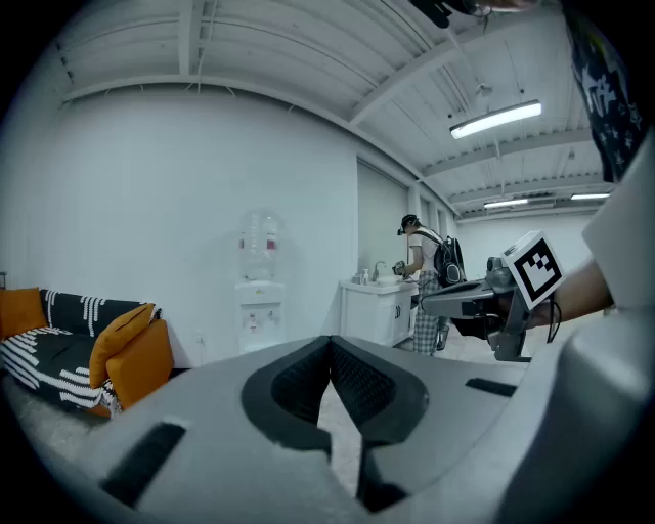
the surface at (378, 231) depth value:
7 feet
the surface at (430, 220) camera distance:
11 feet
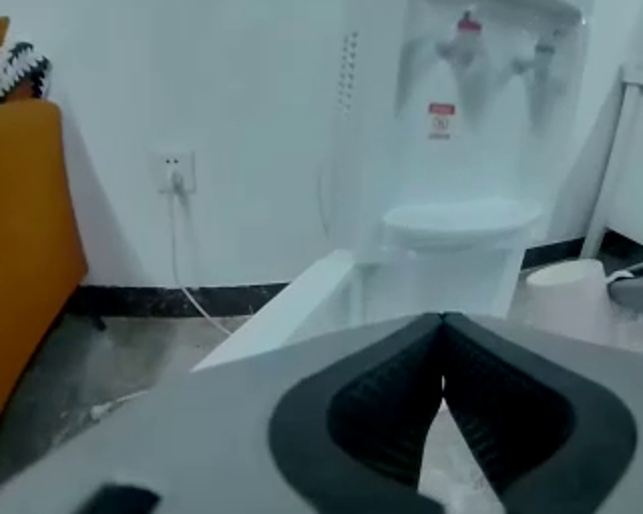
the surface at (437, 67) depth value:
1 foot
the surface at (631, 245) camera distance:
3 feet
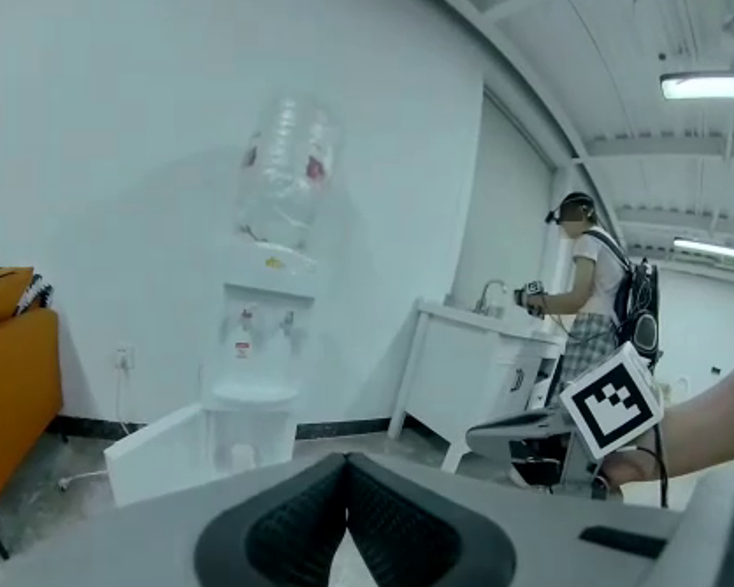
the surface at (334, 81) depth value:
3 feet
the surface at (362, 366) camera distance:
4 feet
